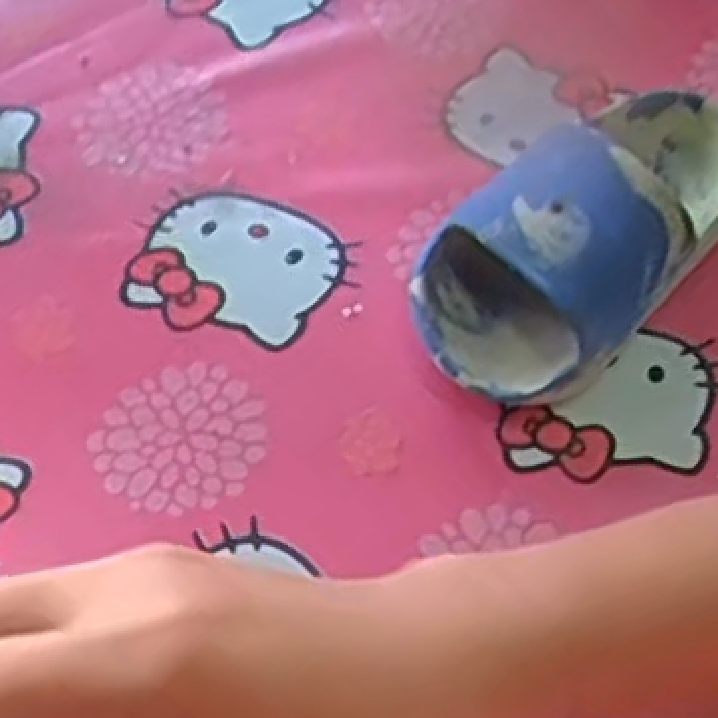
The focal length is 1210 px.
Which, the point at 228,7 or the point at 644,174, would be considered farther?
the point at 228,7

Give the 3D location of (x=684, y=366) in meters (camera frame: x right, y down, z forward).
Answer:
(0.130, 0.003, 0.488)

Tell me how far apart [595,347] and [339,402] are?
0.328 ft

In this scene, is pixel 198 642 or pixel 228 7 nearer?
pixel 198 642

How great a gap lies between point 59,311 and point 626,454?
0.23 m

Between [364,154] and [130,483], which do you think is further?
[364,154]

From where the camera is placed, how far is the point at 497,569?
0.26 metres

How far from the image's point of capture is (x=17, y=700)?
19.4 centimetres

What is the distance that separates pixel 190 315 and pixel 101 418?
5.9 centimetres

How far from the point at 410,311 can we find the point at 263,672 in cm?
28.9

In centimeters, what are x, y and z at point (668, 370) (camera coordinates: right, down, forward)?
(12.3, 0.5, 48.7)

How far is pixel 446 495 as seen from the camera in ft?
1.49

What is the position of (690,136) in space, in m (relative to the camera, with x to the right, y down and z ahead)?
(0.142, -0.094, 0.536)

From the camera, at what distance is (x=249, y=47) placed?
57.7 centimetres

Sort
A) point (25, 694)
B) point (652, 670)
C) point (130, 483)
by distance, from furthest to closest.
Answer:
point (130, 483) > point (652, 670) > point (25, 694)

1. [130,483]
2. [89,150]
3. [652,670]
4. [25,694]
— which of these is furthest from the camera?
[89,150]

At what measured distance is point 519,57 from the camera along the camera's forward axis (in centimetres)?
58.0

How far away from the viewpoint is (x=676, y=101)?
0.54m

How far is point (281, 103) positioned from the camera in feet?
1.82

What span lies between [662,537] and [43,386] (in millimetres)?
270

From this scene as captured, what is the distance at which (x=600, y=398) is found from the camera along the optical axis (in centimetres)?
47.5

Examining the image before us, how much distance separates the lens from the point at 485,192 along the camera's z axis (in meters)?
0.48

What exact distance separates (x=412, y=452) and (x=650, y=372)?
10.2 centimetres
